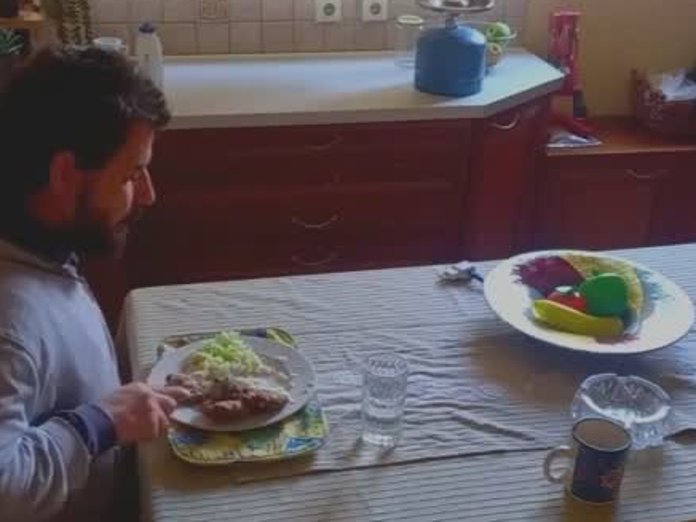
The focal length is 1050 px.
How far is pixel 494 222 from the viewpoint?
291 centimetres

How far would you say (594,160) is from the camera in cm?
302

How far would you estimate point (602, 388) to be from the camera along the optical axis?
1.55 metres

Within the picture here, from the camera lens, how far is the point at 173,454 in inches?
55.8

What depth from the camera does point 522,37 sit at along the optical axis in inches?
127

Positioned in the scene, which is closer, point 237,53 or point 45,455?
point 45,455

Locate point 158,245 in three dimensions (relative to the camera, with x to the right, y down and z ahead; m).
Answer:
(-0.49, -0.04, 2.71)

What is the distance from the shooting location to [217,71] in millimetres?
2885

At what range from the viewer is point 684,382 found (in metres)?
1.63

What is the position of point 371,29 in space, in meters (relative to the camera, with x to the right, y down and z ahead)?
(0.07, -0.68, 3.09)

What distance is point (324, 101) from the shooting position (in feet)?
8.81

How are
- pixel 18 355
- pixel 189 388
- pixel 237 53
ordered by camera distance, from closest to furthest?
pixel 18 355, pixel 189 388, pixel 237 53

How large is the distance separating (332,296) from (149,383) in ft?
1.43

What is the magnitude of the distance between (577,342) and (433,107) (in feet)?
3.74

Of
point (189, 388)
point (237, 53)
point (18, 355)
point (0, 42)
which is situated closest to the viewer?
point (18, 355)

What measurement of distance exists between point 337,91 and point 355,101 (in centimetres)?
8

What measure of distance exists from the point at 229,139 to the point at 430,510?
57.7 inches

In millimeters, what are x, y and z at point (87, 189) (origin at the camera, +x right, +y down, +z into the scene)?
(-340, -94, 1371)

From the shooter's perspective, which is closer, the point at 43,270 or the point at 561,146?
the point at 43,270

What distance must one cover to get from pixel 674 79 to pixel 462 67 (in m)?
0.90

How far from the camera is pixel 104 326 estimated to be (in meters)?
1.55

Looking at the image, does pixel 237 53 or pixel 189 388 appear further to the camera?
pixel 237 53

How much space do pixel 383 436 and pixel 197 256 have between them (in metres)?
1.39
